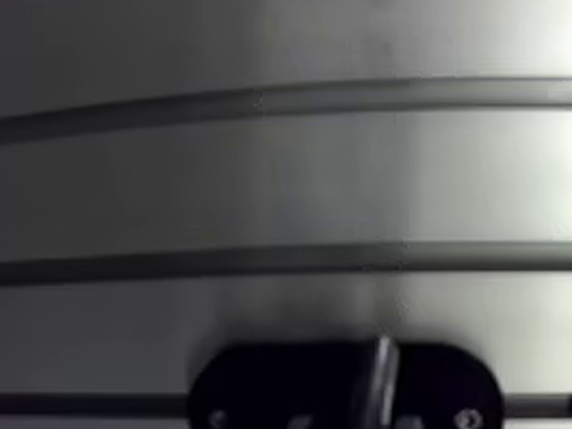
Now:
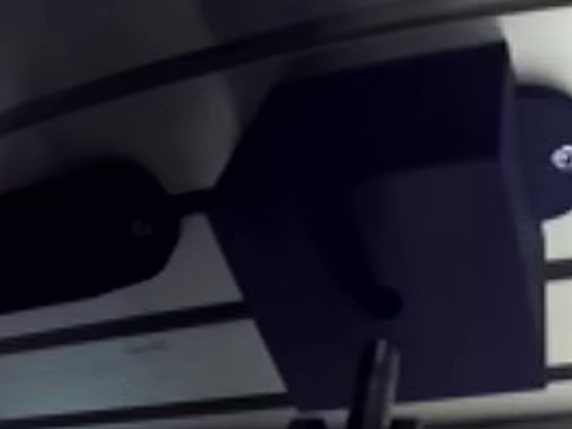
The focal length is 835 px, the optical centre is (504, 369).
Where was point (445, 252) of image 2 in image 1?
out of view
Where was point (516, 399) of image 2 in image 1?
out of view
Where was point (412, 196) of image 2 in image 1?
out of view
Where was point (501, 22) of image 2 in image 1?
out of view
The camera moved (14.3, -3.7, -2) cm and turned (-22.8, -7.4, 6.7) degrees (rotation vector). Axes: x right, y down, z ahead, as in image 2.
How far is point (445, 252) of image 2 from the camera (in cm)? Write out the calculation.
Match in image 1: out of view, so can't triangulate
Estimated depth ≈ 19.9 cm
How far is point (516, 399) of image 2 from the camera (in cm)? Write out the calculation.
Match in image 1: out of view, so can't triangulate
Estimated depth ≈ 33.7 cm
